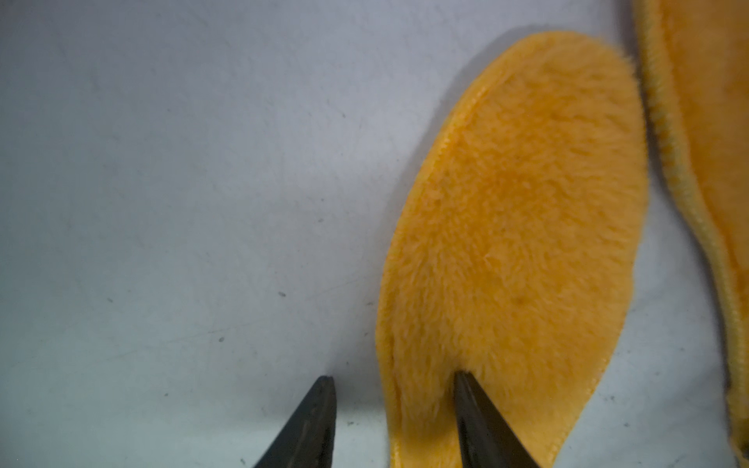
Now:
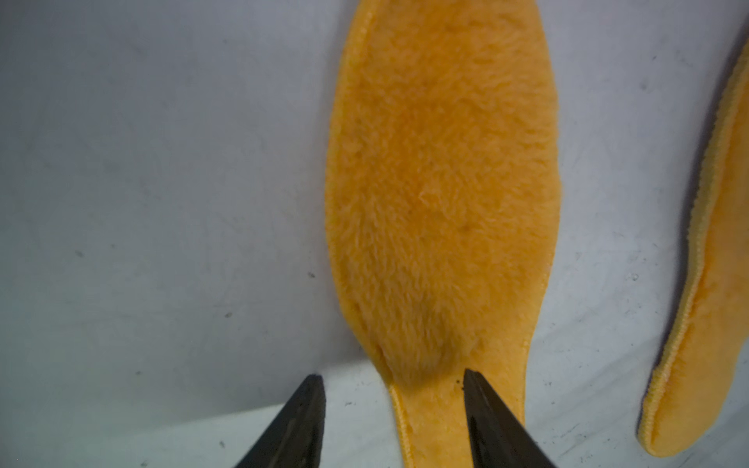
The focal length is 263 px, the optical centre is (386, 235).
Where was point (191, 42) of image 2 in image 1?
[145, 117]
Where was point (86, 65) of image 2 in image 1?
[85, 158]
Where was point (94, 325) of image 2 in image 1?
[128, 359]
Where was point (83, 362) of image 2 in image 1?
[127, 390]
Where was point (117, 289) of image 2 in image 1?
[137, 328]
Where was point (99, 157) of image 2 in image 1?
[106, 224]
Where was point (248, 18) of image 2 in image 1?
[180, 83]
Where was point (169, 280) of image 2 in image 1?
[171, 316]
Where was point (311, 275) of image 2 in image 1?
[286, 297]
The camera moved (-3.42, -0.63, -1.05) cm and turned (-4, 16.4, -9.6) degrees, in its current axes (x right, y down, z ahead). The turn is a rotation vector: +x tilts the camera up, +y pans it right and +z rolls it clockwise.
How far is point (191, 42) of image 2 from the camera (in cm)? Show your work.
In image 1: (145, 117)
Lens distortion: small, but non-square pixels can throw off triangulation
Depth by eye: about 6.0 cm
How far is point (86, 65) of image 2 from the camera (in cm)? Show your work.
In image 1: (85, 158)
Lens distortion: small, but non-square pixels can throw off triangulation
Depth by eye: about 5.7 cm
